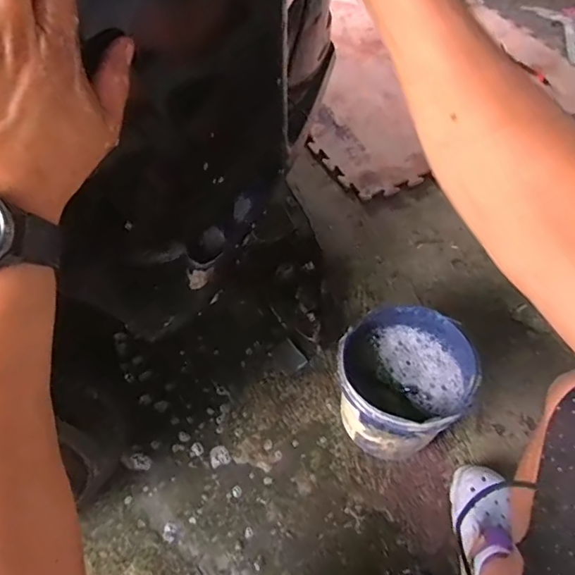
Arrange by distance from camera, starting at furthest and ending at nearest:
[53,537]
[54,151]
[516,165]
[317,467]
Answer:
[317,467], [516,165], [54,151], [53,537]

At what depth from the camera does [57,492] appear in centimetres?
25.3

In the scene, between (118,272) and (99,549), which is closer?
(99,549)

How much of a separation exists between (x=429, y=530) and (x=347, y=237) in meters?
0.703

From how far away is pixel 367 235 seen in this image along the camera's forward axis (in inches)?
51.87

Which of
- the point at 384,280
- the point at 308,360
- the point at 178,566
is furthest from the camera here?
the point at 384,280

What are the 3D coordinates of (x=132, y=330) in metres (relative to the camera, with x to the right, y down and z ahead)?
(-0.326, 0.091, 1.048)

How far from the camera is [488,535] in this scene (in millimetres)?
797

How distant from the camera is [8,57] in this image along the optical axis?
0.821 feet

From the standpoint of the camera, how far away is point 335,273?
1.251 metres

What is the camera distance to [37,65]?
0.259 metres

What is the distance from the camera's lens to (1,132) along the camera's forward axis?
257 mm

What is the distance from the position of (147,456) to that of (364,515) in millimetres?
424

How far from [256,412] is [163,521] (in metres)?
0.262

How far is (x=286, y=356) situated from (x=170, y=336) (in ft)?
0.833

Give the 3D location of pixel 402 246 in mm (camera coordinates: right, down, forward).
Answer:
(284, -100, 1239)

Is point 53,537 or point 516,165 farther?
point 516,165

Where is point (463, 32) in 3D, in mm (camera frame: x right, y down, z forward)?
(112, -162, 317)

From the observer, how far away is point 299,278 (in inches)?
48.08

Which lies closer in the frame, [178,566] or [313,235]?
[178,566]

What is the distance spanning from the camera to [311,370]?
1.072m

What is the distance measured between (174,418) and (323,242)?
0.564m

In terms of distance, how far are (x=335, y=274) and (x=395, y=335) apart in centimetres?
34.7
